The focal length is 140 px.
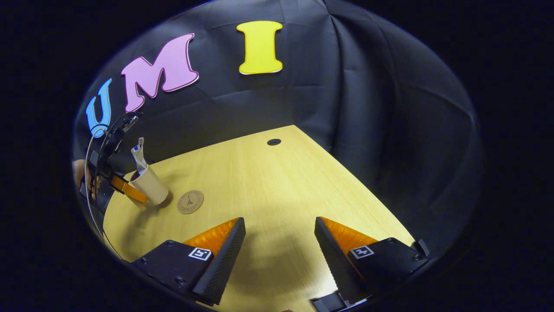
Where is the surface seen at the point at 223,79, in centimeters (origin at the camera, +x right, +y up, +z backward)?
(-20.5, 34.1, -41.7)

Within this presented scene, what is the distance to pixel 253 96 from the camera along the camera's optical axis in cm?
50.8

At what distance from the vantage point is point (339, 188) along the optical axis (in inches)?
11.55

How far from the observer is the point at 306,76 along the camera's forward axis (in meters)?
0.49

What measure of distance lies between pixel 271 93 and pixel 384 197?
2.382 feet

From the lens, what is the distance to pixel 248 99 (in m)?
0.51

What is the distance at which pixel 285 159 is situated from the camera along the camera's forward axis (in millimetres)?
431

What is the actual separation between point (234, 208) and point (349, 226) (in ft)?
0.81

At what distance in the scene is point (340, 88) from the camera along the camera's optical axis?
1.646 ft

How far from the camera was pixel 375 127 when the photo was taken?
44.3 cm

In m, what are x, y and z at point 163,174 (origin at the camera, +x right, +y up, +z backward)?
(-0.492, -0.074, -0.447)

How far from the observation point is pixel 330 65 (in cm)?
44.5

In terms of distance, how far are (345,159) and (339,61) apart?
0.53 m

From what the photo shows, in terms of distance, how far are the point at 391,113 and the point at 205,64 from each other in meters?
0.72

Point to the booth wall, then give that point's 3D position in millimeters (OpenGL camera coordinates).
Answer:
(368, 108), at (361, 231, -434)

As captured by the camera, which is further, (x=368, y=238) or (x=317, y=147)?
(x=317, y=147)

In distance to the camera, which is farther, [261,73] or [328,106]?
[328,106]

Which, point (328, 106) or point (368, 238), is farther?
point (328, 106)
